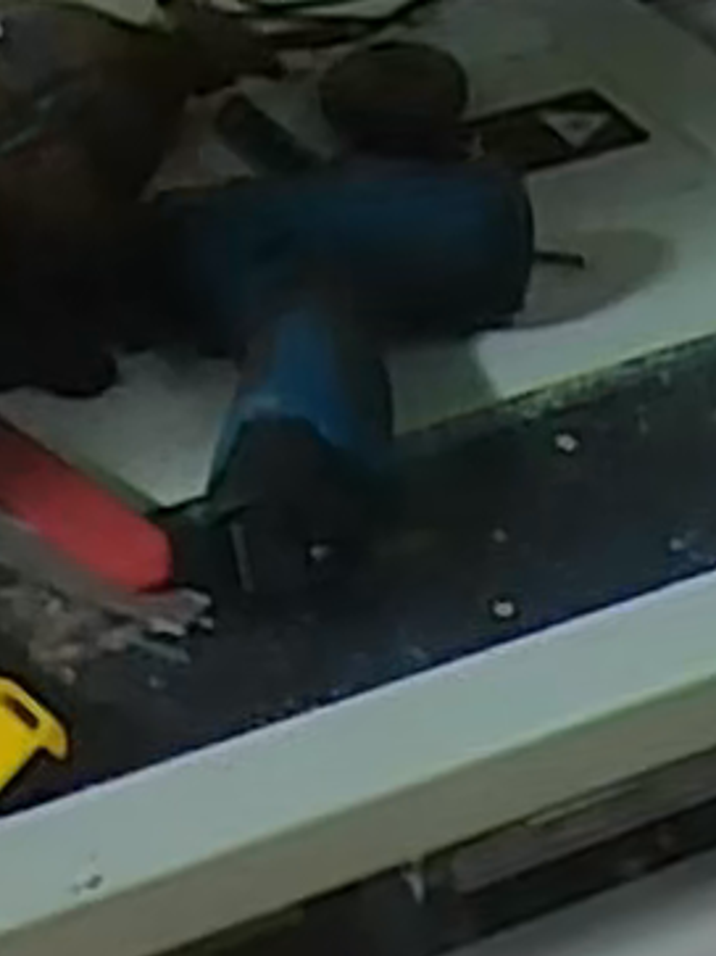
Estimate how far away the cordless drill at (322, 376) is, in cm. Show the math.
Edges: (322, 164), (322, 579)
Physical size ≈ 13.6 cm
Size in the image = 579 - 164 = 415 px
Focal length ≈ 2000 px
Distance from the camera = focal length * physical size / size in the image = 2000 * 13.6 / 415 = 65.5 cm
